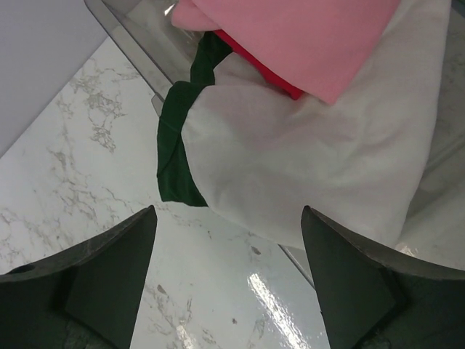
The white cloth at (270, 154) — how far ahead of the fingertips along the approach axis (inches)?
2.7 in

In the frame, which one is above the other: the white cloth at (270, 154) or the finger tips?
The white cloth at (270, 154)

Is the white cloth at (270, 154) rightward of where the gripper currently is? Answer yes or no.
Yes

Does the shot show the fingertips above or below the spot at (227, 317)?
Above

